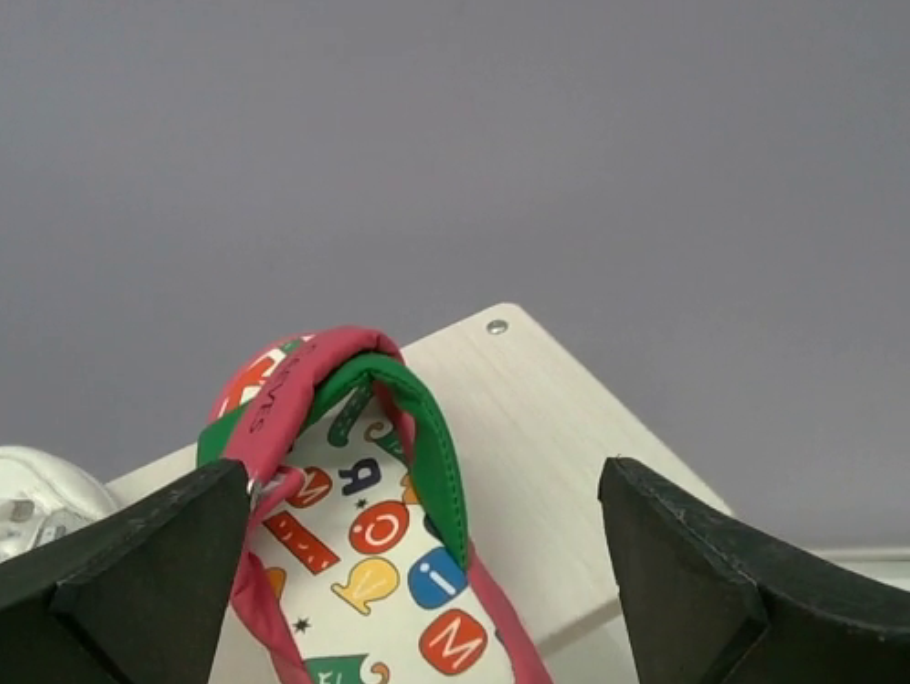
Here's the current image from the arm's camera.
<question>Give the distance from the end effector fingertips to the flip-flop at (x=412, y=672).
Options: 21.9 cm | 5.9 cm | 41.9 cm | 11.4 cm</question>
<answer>11.4 cm</answer>
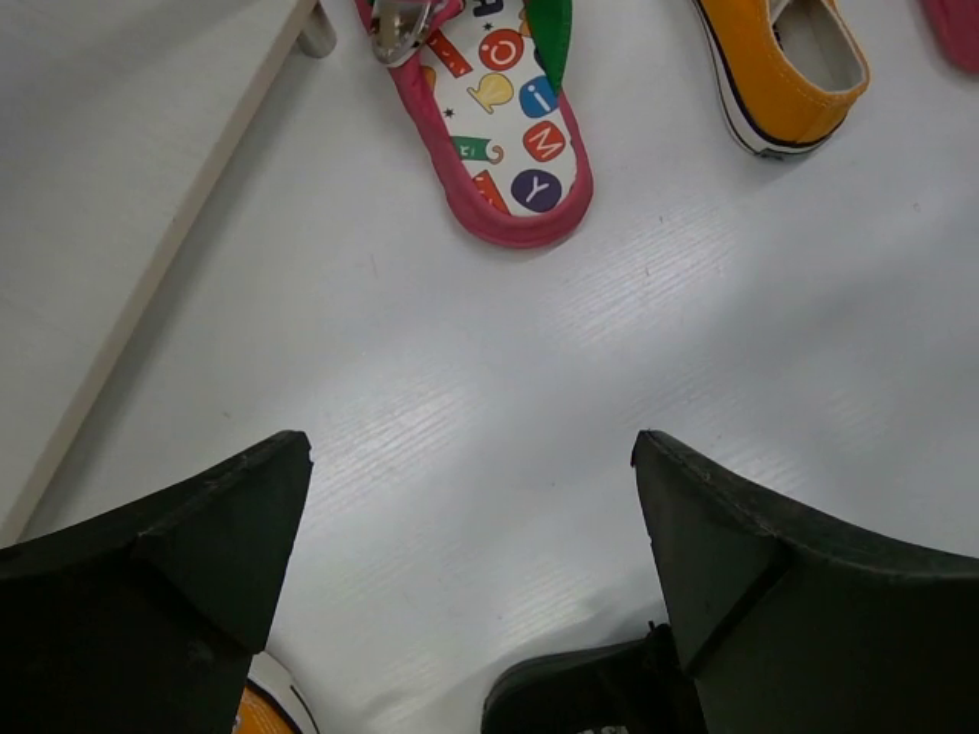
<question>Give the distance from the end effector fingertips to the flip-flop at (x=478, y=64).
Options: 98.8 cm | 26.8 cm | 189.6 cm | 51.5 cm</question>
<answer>26.8 cm</answer>
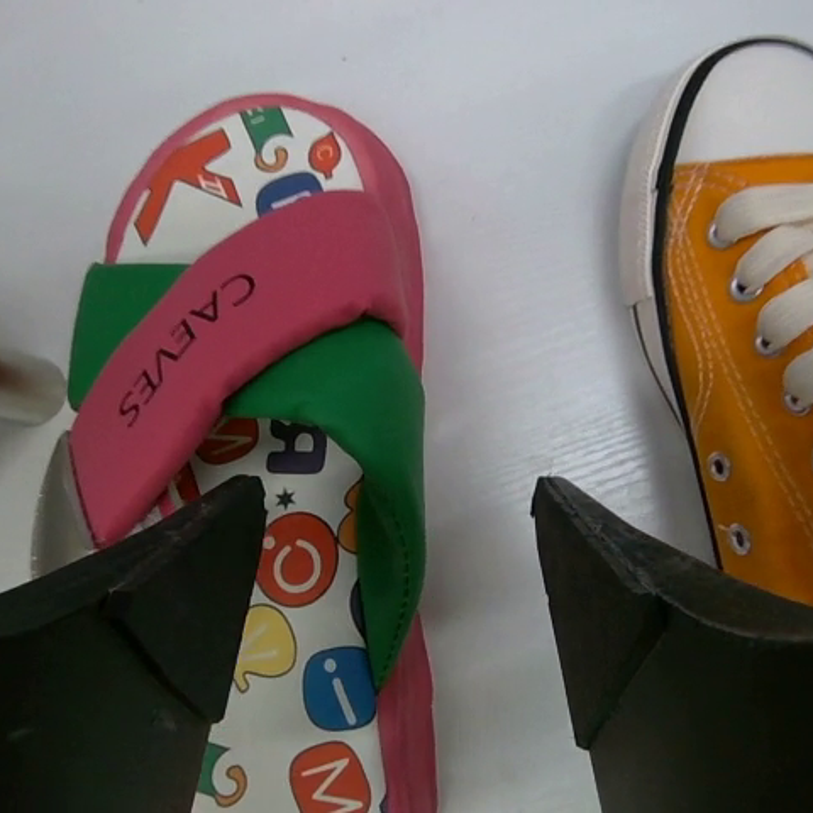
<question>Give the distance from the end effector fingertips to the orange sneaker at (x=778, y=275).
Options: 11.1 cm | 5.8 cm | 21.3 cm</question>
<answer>11.1 cm</answer>
